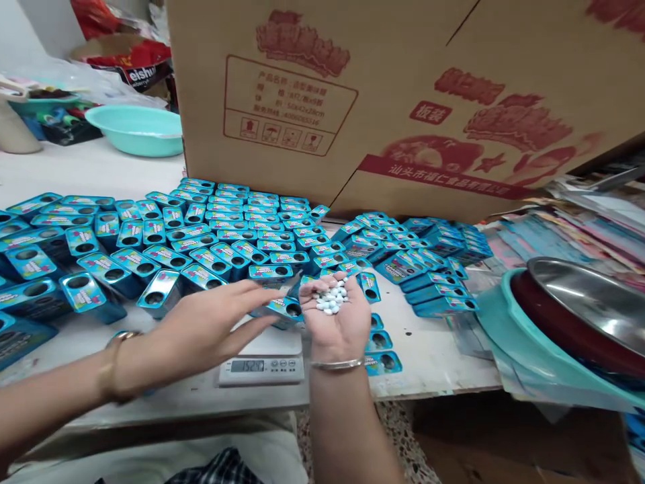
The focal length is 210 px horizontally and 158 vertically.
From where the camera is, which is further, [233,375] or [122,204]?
[122,204]

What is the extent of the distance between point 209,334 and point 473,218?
0.938 meters

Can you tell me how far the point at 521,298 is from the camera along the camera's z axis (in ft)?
1.625

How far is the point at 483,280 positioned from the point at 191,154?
35.44 inches

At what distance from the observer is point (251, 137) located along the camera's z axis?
1.415 ft

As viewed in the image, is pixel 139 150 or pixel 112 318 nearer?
pixel 112 318

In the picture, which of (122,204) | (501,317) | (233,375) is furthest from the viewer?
(501,317)

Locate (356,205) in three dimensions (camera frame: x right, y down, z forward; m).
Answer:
(0.098, -0.154, 0.698)

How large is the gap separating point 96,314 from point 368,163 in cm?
67.1

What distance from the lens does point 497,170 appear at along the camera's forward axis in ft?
2.085

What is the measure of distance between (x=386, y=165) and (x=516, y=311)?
1.546 ft

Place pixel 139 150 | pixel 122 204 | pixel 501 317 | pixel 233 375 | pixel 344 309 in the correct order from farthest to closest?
pixel 139 150 → pixel 501 317 → pixel 122 204 → pixel 233 375 → pixel 344 309

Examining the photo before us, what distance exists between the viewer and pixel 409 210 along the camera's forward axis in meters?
0.736

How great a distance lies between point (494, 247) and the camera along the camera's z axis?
88.9 centimetres

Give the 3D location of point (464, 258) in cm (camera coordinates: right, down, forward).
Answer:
(42.3, 6.6, 74.5)

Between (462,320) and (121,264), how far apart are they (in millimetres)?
774

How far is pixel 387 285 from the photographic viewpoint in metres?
0.593

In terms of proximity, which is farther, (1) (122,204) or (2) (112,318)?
(1) (122,204)

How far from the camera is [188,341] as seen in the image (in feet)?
0.449

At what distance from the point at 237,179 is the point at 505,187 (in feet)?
2.504

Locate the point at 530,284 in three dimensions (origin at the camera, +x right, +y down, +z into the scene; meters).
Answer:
(0.424, 0.118, 0.537)

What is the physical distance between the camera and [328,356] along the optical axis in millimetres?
235

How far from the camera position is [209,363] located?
14.9cm
